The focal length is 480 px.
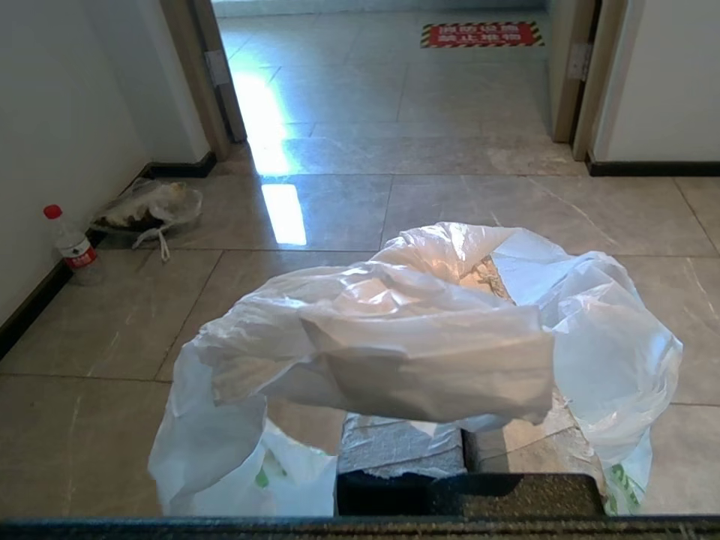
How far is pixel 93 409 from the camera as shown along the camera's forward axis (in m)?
0.974

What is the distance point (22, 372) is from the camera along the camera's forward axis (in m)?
1.068

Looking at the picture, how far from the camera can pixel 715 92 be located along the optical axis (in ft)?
3.920

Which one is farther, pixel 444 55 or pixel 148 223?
pixel 444 55

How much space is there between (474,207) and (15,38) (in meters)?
1.154

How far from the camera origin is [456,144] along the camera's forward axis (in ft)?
5.299

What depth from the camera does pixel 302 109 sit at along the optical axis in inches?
77.04

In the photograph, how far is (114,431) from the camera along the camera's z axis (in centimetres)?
92.9

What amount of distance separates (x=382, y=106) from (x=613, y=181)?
3.089ft

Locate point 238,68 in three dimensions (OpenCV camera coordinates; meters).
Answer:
(-0.584, -0.972, 2.385)

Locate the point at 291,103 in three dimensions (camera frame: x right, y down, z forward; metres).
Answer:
(-0.277, -0.681, 2.006)

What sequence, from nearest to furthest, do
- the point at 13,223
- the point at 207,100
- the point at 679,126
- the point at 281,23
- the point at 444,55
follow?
the point at 13,223 < the point at 679,126 < the point at 207,100 < the point at 444,55 < the point at 281,23

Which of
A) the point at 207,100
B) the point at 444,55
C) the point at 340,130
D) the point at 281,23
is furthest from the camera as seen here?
the point at 281,23

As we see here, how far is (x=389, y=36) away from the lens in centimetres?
257.7

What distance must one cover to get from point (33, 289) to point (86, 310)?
13.4 centimetres

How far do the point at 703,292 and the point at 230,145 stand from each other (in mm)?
1505

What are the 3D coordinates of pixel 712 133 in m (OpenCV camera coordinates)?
(0.984, -0.381, 1.265)

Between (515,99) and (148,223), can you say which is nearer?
(148,223)

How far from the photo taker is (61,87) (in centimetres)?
126.1

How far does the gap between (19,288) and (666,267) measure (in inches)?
58.95

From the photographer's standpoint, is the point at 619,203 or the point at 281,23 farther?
the point at 281,23

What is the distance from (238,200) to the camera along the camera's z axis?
1484 mm

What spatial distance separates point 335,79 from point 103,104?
1.049 metres
